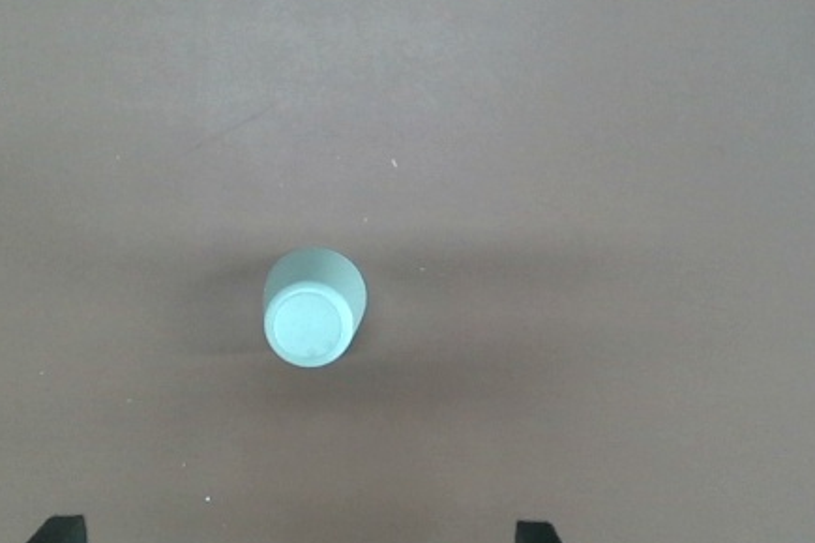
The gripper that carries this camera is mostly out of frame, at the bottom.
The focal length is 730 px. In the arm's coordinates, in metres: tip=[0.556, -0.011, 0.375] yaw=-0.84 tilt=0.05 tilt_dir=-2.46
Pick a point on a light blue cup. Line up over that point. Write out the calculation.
Light blue cup: at (317, 294)
Spot straight below the gripper: (335, 294)
Gap right in the picture ~ -0.011 m
Gap up in the picture ~ 0.001 m
Picture right, in the arm's axes = (cos(yaw), sin(yaw)) = (cos(-0.84), sin(-0.84)) = (0.667, -0.745)
Picture up, in the arm's axes = (-sin(yaw), cos(yaw)) = (0.745, 0.667)
Move = gap right * picture right + gap up * picture up = -0.011 * (0.667, -0.745) + 0.001 * (0.745, 0.667) = (-0.007, 0.009) m
Target = tip + move = (0.556, -0.011) + (-0.007, 0.009) = (0.549, -0.002) m
Length of the move = sqrt((-0.007)**2 + 0.009**2) = 0.011 m
Lined up to begin with (within 0.02 m)? 0.011 < 0.02, so yes
